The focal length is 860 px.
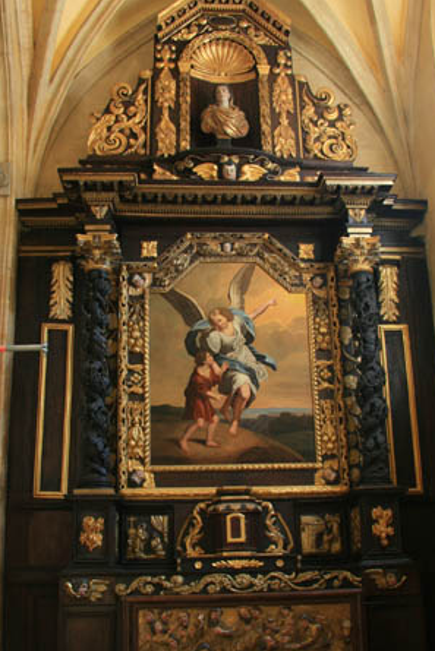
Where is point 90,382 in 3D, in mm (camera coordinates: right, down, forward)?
(-1195, 536, 8059)

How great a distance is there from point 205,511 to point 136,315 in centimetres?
207

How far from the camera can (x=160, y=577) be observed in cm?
720

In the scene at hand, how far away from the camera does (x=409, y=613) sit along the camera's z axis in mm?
7490

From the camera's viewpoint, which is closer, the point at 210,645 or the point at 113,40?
the point at 210,645

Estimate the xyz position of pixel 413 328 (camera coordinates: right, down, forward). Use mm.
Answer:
(2052, 32, 9024)

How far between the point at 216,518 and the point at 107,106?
453 cm

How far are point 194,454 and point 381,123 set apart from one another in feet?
14.7

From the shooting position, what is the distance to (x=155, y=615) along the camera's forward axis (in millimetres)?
6902

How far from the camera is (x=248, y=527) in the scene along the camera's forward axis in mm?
7822

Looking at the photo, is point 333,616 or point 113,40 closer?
point 333,616

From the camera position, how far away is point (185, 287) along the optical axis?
879 centimetres

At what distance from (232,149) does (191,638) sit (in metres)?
4.84

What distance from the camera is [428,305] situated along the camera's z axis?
29.9ft

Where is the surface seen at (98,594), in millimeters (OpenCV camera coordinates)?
(-1021, 2320, 7352)

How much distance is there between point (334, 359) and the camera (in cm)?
864

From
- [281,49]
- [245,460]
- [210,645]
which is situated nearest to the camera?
[210,645]

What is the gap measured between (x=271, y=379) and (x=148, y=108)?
328cm

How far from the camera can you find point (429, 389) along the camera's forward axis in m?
8.85

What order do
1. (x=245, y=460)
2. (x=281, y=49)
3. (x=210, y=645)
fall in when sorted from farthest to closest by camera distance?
1. (x=281, y=49)
2. (x=245, y=460)
3. (x=210, y=645)

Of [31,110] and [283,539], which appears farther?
[31,110]

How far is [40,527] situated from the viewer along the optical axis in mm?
8178

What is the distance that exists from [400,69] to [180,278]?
3.53m
